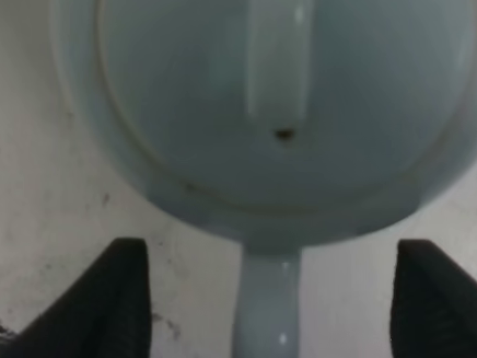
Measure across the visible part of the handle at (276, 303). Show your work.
Physical span ≈ 1.6 cm
Endpoints: (238, 303), (298, 304)
Span in pixels = √((298 − 238)² + (304 − 303)²) = 60 px
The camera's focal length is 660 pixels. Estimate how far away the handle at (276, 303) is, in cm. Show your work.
Distance = focal length × physical span ÷ span in pixels = 660 × 1.6 ÷ 60 = 17.6 cm
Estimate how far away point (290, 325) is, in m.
0.17
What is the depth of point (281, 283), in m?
0.17
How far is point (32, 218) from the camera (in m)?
0.17
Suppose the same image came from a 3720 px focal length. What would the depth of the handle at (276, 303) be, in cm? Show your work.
Distance = focal length × physical span ÷ span in pixels = 3720 × 1.6 ÷ 60 = 99.2 cm
